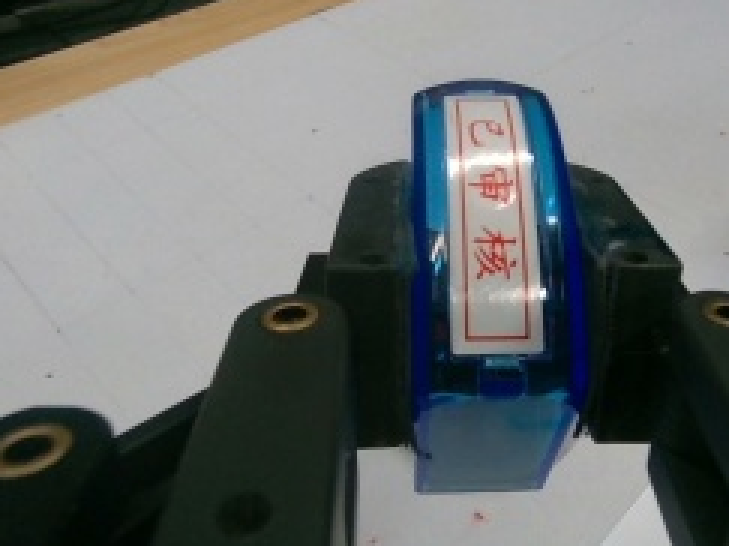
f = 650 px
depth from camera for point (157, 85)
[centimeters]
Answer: around 38.8 centimeters
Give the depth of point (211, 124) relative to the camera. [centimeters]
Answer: around 36.1 centimeters
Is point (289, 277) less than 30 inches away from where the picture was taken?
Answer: yes
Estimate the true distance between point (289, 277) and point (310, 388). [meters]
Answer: around 0.219 meters
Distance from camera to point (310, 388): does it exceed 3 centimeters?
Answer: yes
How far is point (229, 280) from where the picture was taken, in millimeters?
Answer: around 282 millimeters
